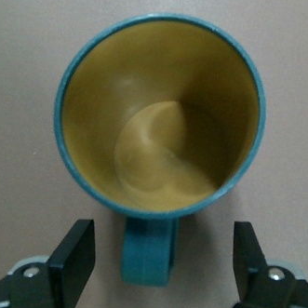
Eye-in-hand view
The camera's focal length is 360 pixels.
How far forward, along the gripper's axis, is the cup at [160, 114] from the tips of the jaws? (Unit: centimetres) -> Roughly 7.4 cm.
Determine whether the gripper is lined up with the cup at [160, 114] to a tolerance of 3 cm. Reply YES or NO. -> NO.
